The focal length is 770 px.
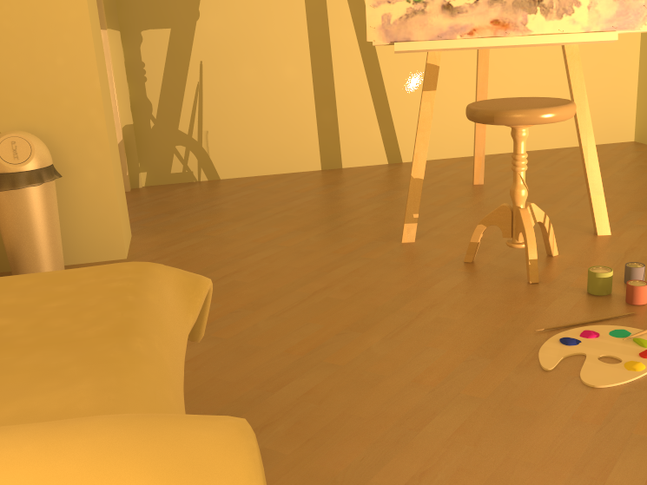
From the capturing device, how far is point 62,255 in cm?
274

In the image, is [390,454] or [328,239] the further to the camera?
[328,239]

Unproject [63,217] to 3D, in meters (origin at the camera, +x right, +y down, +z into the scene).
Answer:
(-0.96, -0.09, 2.91)

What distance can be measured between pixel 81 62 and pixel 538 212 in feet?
5.50

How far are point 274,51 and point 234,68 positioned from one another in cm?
24

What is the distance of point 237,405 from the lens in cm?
178

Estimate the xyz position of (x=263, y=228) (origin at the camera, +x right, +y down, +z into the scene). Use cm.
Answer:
(-25, -6, 329)

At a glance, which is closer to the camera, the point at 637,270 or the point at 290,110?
the point at 637,270

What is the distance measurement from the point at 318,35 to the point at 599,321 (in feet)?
8.76

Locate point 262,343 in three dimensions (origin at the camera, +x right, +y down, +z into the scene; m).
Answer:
(-0.17, 0.28, 2.12)

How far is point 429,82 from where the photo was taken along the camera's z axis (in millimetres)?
2887

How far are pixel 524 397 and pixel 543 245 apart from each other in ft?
3.91

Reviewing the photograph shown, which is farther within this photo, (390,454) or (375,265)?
(375,265)

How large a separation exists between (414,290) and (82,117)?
136 centimetres

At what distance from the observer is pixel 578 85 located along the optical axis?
283cm

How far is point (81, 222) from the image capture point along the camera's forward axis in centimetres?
293

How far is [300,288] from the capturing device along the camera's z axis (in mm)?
2533

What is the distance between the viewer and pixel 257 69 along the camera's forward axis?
4262mm

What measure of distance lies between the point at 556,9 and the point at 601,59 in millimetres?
2020

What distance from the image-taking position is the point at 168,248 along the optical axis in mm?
3091

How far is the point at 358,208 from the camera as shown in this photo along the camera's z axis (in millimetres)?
3528

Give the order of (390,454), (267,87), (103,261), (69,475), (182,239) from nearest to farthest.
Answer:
(69,475) < (390,454) < (103,261) < (182,239) < (267,87)

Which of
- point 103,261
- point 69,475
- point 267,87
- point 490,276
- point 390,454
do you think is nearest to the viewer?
point 69,475
